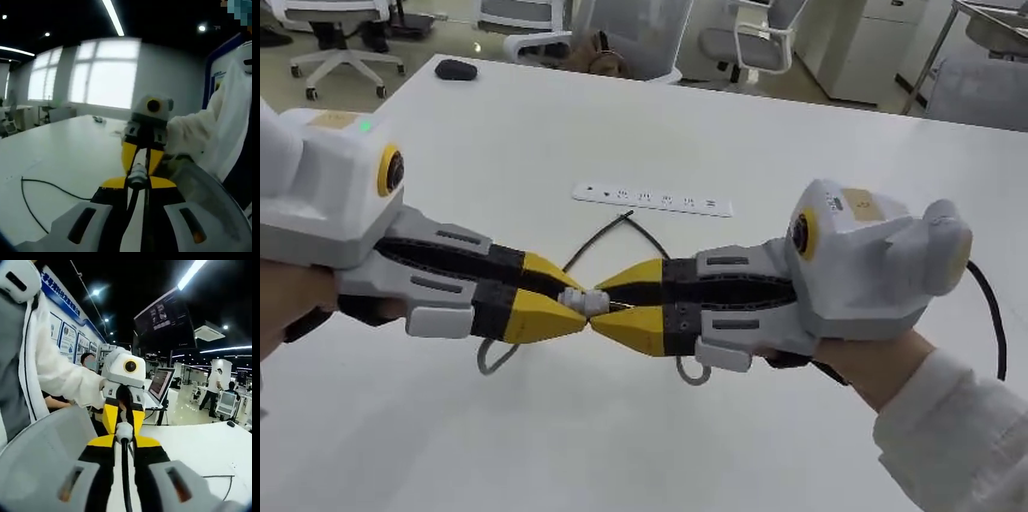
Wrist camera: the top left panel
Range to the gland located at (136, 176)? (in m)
0.10
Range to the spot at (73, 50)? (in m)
2.38
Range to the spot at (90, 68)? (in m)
2.42
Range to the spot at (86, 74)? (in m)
2.48
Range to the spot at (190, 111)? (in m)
2.25
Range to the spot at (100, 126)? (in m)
1.39
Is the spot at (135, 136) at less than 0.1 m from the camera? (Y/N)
N.
